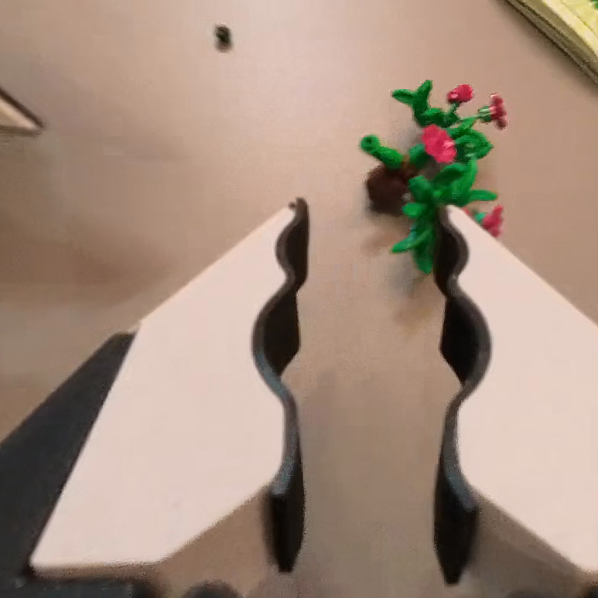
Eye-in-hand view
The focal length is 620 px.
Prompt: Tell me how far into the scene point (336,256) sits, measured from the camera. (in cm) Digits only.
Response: 24.4

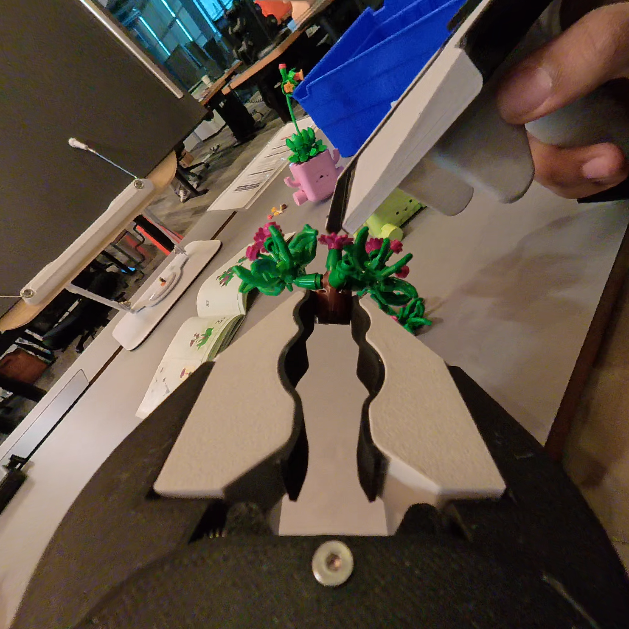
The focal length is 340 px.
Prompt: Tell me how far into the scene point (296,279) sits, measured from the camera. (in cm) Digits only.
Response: 15.0

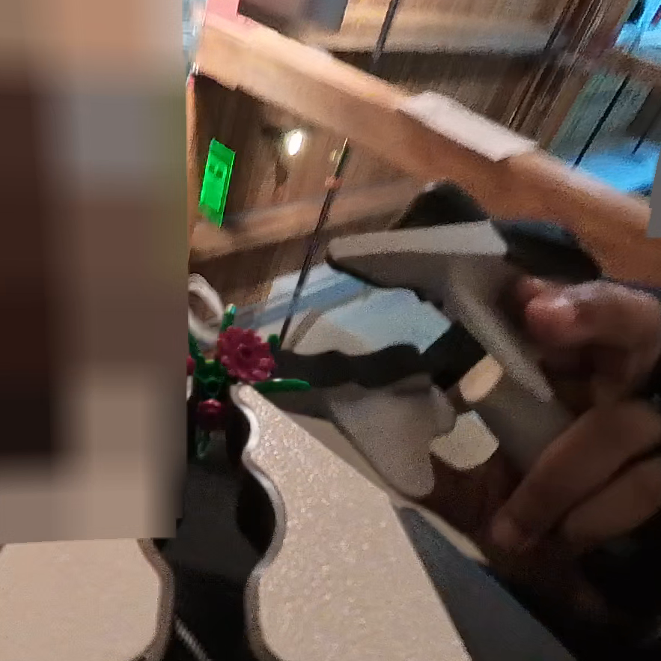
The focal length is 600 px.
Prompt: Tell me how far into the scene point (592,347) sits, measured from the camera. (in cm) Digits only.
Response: 21.2

